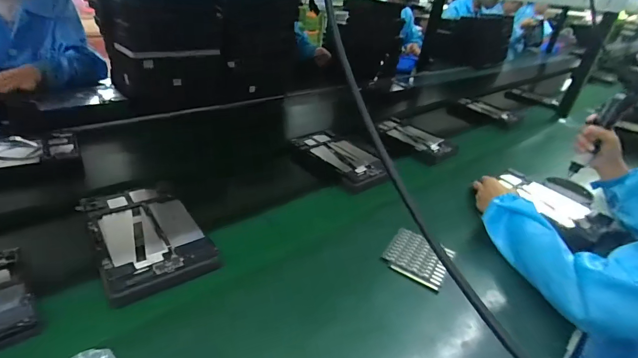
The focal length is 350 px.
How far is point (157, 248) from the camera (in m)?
0.561
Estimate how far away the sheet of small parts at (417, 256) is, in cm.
61.2
